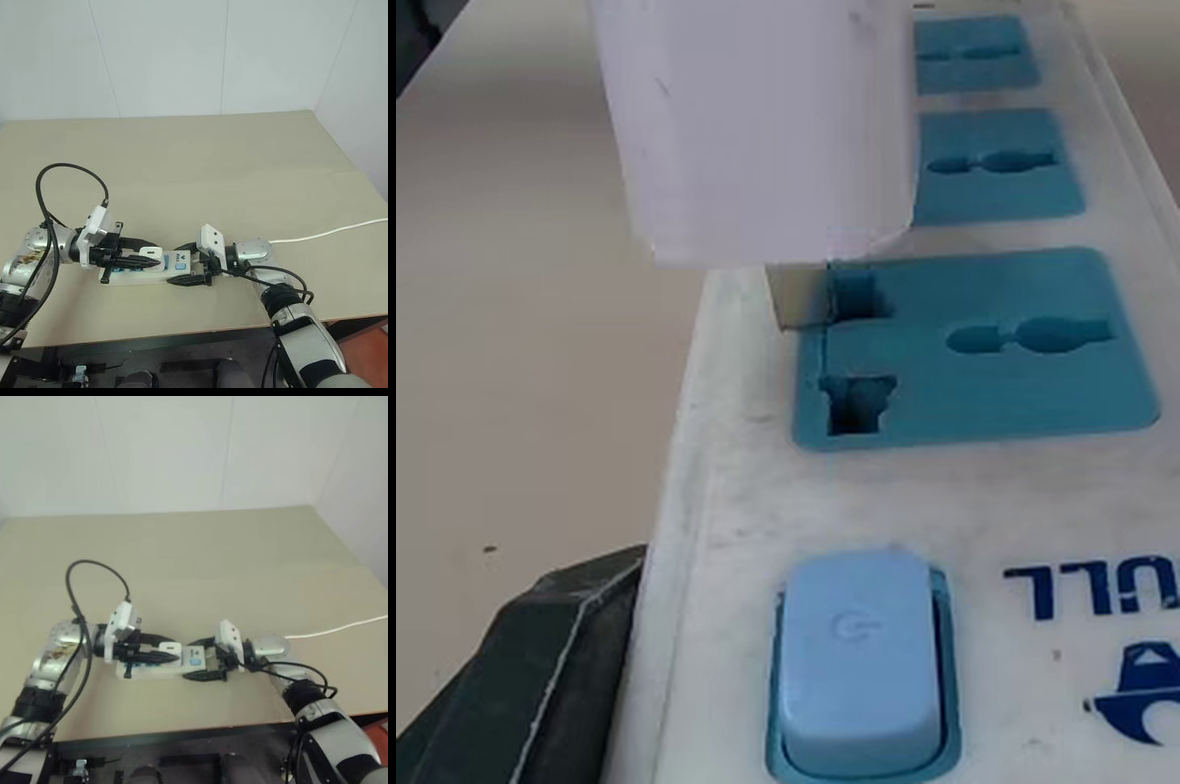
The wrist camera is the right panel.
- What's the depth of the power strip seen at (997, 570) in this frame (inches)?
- The depth is 3.0 in.
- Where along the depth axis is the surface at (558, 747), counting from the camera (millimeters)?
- Depth: 66 mm.
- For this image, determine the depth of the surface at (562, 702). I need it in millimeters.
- The surface at (562, 702) sits about 69 mm away.
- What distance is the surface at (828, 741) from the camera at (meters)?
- Approximately 0.065 m.
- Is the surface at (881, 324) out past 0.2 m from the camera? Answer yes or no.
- No
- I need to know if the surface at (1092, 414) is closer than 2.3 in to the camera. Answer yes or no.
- No
